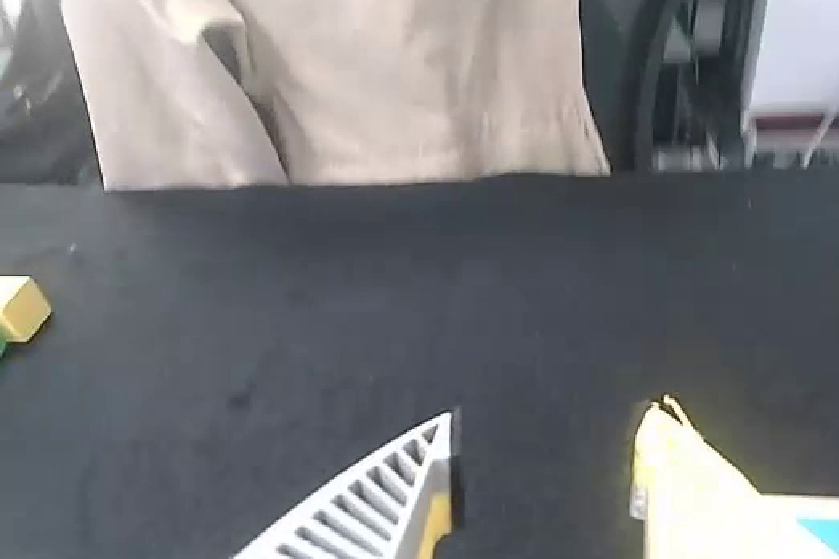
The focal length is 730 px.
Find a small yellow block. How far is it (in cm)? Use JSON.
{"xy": [24, 310], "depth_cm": 45.6}
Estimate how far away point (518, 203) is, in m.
0.516
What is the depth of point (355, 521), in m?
0.096
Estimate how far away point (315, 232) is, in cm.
51.3
